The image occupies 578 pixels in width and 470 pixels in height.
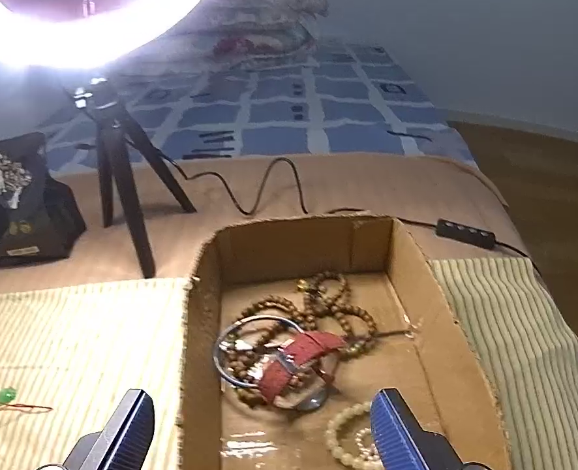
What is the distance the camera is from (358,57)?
4.027 ft

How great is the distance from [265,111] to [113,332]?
591mm

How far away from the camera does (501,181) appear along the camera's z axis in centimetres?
120.5

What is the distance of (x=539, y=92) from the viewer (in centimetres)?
148.8

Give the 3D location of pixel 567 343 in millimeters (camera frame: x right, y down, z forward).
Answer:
(259, 88, 295)

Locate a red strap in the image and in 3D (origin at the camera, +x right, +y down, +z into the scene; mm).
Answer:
[304, 356], at (10, 73, 234)

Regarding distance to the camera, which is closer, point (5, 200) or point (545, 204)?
point (5, 200)

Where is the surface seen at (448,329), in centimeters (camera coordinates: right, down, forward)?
(11.1, 6.2, 25.7)

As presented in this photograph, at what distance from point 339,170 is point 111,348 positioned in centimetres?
37.3

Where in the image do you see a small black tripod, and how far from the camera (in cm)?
(120,170), 36.9 cm

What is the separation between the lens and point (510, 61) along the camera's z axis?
1430mm

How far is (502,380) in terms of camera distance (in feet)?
0.887

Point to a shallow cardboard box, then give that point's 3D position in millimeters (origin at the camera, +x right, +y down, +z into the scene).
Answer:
[440,306], at (108, 48, 270)

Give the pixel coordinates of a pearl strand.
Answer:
(362, 456)

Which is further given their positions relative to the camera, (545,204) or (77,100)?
(545,204)

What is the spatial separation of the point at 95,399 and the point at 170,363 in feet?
0.229

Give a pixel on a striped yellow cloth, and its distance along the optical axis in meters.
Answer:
(42,352), 0.307 meters

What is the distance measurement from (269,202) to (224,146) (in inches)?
8.66

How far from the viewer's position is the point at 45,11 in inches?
10.57

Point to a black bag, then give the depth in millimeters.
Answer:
[9, 196], 387 millimeters

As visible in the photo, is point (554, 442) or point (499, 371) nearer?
point (554, 442)

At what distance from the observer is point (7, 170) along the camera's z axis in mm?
379

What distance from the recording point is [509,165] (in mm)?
1304
